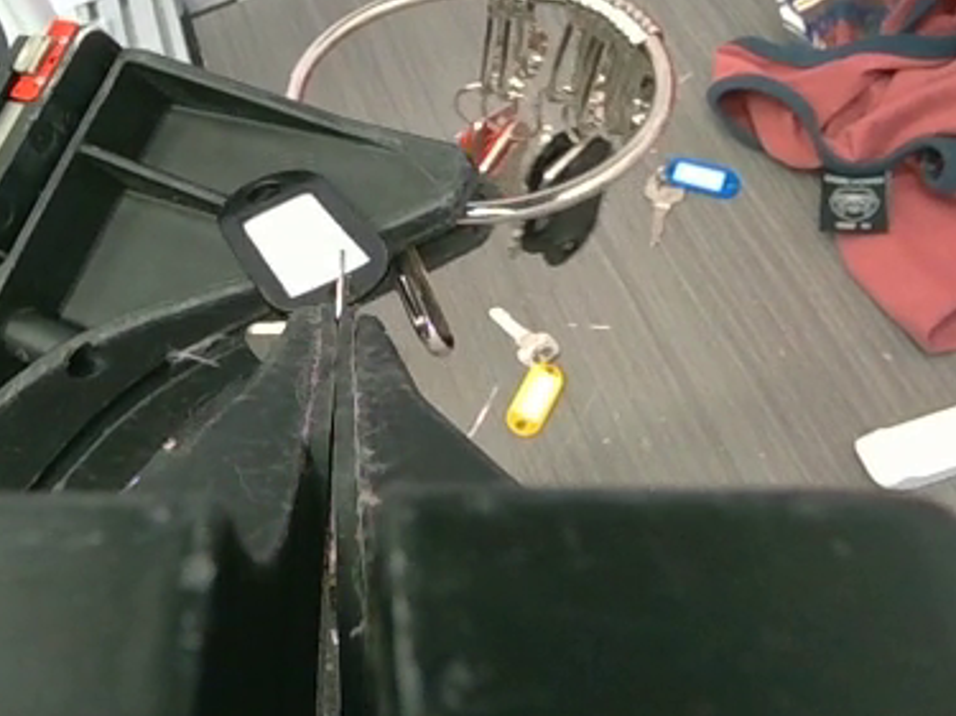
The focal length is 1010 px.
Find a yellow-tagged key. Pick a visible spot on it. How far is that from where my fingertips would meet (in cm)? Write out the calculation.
Where the fingertips would meet: at (336, 330), depth ~ 14.9 cm
Yellow-tagged key: at (544, 383), depth ~ 61.3 cm
Ahead = object depth - fingertip depth = 61.3 - 14.9 = 46.4 cm
Right of the fingertips ~ 12.1 cm
Down from the fingertips ~ 8.8 cm
Distance = sqrt(ahead**2 + right**2 + down**2) = sqrt(46.4**2 + 12.1**2 + 8.8**2) = 48.8 cm
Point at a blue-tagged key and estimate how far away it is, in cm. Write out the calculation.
Location: (712, 179)
Edges: (665, 168), (741, 187)
Span in pixels = sqrt((741 - 665)**2 + (187 - 168)**2) = 78 px
Actual span ~ 5.0 cm
Depth = focal length * actual span / span in pixels = 1010 * 5.0 / 78 = 64.7 cm
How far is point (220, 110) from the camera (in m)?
0.21
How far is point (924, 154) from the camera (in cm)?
58.6
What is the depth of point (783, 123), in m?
0.64
